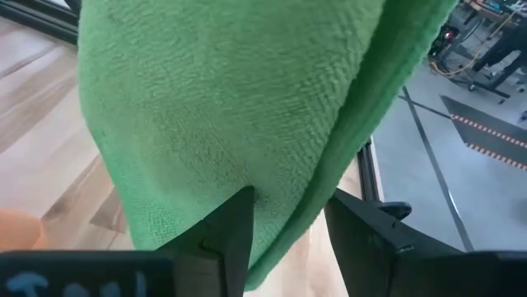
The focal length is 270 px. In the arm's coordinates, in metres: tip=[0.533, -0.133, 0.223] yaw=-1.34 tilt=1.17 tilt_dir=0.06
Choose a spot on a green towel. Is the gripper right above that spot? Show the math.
Green towel: at (239, 89)
Where the gripper would land: (290, 195)
Gap right in the image ≈ -0.032 m
Gap up in the image ≈ 0.015 m
Image right, in the arm's axes = (cos(yaw), sin(yaw)) = (cos(-1.34), sin(-1.34)) = (0.229, -0.973)
Image up, in the arm's axes = (-sin(yaw), cos(yaw)) = (0.973, 0.229)
Move = gap right × image right + gap up × image up = -0.032 × (0.229, -0.973) + 0.015 × (0.973, 0.229) = (0.007, 0.035) m
Goal = tip + move = (0.533, -0.133) + (0.007, 0.035) = (0.540, -0.098) m
Distance to move = √(0.007² + 0.035²) = 0.036 m
Lined up (within 0.02 m)? 0.036 ≥ 0.02, so no
